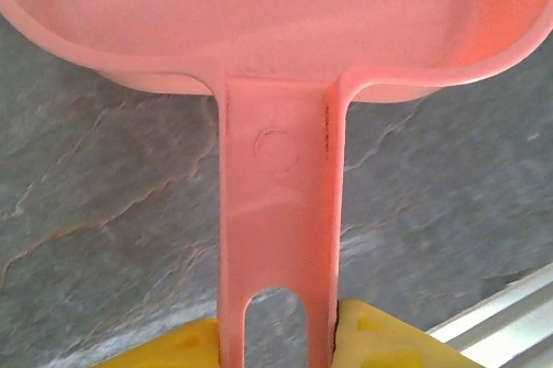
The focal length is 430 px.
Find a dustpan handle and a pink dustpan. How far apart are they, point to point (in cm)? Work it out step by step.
Dustpan handle: at (281, 127), depth: about 8.6 cm
Pink dustpan: at (289, 12), depth: about 12.0 cm
Difference across the image: about 3.6 cm
Depth difference = 12.0 - 8.6 = 3.4 cm
Total distance = sqrt(difference across the image^2 + depth difference^2) = sqrt(3.6^2 + 3.4^2) = 5.0 cm
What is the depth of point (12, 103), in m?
0.161
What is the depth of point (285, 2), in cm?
12.0
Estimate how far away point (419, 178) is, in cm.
22.2
